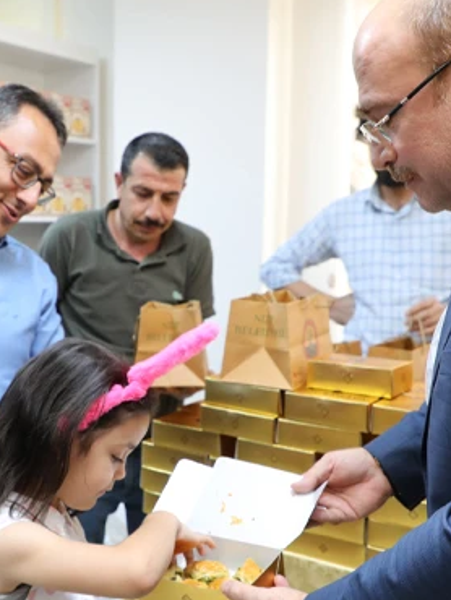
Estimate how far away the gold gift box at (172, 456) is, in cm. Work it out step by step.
Opposite edges: (140, 446), (211, 464)
Physical size: about 19.7 cm
Size in pixels = sqrt((211 - 140)^2 + (464 - 446)^2) = 73 px
Focal length: about 690 px
Depth = focal length * physical size / size in pixels = 690 * 19.7 / 73 = 186.2 cm
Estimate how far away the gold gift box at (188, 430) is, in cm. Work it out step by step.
Opposite edges: (153, 423), (234, 440)
Physical size: about 22.0 cm
Size in pixels = sqrt((234 - 153)^2 + (440 - 423)^2) = 83 px
Depth = focal length * physical size / size in pixels = 690 * 22.0 / 83 = 182.9 cm
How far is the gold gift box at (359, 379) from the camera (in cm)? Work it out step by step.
Opposite edges: (307, 370), (413, 381)
Physical size: about 25.6 cm
Size in pixels = sqrt((413 - 307)^2 + (381 - 370)^2) = 107 px
Depth = focal length * physical size / size in pixels = 690 * 25.6 / 107 = 165.1 cm
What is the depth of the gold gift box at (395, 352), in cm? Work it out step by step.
Opposite edges: (367, 355), (428, 355)
Physical size: about 16.6 cm
Size in pixels = 428 - 367 = 61 px
Depth = focal length * physical size / size in pixels = 690 * 16.6 / 61 = 187.8 cm
